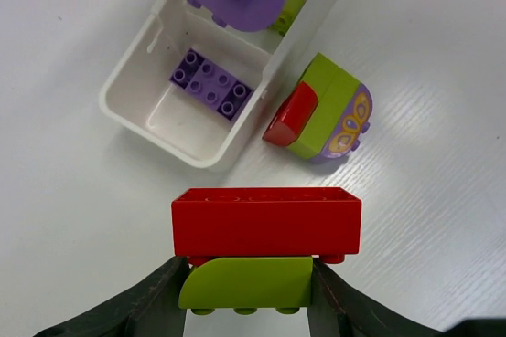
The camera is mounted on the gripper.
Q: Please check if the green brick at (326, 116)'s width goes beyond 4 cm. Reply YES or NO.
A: NO
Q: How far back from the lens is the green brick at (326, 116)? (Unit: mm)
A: 257 mm
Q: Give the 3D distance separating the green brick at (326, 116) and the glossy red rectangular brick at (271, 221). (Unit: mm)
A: 163 mm
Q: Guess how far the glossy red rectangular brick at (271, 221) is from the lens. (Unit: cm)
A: 11.9 cm
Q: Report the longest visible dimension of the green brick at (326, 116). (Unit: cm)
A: 6.8 cm
